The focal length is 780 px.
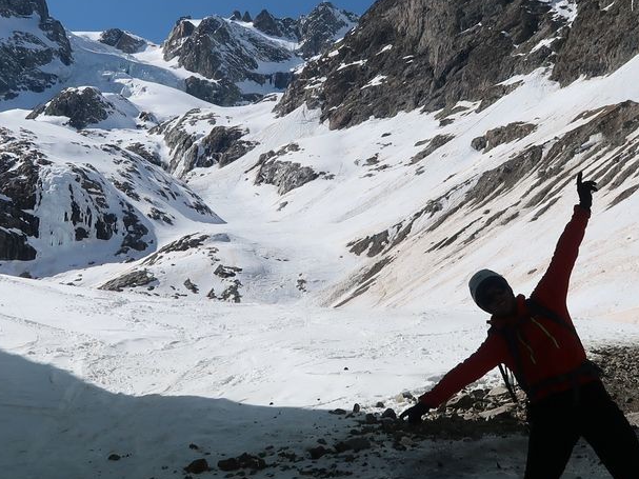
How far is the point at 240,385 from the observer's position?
12028mm

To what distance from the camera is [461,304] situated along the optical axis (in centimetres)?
3420

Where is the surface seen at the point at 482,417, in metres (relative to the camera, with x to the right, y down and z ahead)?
(1.86, 2.04, 9.18)

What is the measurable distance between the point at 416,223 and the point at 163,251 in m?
23.7

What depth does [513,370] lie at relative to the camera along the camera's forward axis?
4774mm

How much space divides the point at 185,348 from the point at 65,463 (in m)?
6.43

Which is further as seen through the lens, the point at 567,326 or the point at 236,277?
the point at 236,277

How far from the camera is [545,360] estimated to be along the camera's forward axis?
4.58 meters

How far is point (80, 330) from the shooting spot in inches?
643

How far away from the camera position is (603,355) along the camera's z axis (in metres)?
12.4

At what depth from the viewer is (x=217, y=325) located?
17671 mm

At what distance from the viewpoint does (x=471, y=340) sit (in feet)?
46.1

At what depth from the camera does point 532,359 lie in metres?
4.61

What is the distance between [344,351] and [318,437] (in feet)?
16.1

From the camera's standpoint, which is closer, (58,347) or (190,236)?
(58,347)

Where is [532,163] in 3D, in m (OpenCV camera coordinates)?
(15.09, -5.49, 56.23)

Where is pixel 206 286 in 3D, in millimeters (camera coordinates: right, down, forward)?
(-9256, 3790, 62873)

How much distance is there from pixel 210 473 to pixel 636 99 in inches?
2388

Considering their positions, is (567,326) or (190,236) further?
(190,236)

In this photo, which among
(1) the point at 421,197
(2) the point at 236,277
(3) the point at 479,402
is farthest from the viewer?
(1) the point at 421,197

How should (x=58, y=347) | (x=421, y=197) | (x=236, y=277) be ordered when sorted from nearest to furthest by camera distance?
(x=58, y=347), (x=236, y=277), (x=421, y=197)

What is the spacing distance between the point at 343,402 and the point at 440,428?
1941 mm

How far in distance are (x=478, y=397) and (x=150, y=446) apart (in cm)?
411
